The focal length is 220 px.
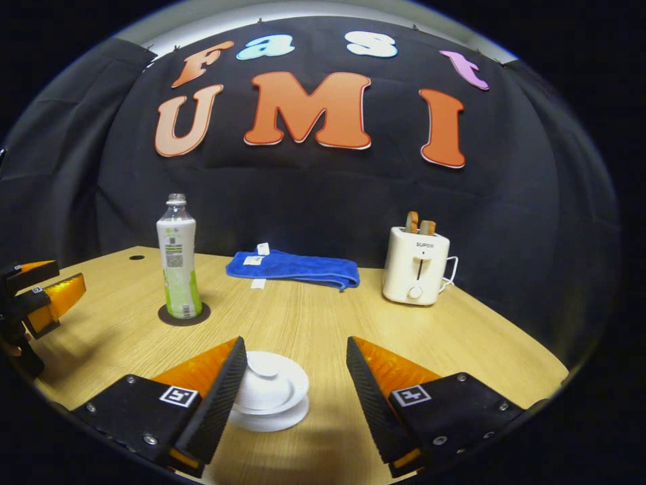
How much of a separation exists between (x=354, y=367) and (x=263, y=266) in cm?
54.5

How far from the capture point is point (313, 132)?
1.980 ft

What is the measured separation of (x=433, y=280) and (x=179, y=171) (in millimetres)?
912

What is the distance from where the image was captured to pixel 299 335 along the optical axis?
0.32 meters

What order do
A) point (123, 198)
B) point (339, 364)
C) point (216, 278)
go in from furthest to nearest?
1. point (123, 198)
2. point (216, 278)
3. point (339, 364)

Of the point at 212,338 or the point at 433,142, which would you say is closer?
the point at 212,338

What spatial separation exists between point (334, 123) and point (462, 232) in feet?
2.01

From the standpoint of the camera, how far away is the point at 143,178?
653 millimetres

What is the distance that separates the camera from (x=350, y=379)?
221mm

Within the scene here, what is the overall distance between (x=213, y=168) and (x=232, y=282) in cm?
46.1

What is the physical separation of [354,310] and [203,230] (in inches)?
24.80

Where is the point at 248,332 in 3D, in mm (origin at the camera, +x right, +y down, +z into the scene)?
(-116, 165, 309)

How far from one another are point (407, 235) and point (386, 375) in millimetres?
407

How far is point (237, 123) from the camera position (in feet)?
1.96

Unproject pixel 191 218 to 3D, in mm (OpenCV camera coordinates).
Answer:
(-208, -46, 300)

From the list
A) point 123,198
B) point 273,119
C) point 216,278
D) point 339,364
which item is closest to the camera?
point 339,364

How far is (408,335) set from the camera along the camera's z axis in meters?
0.33

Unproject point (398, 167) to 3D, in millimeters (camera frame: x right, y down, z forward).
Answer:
(250, -272, 638)

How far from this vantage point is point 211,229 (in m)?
0.73

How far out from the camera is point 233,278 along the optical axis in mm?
551

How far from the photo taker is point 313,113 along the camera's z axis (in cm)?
57.8

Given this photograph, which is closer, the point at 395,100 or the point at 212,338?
the point at 212,338

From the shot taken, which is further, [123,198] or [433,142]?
[123,198]
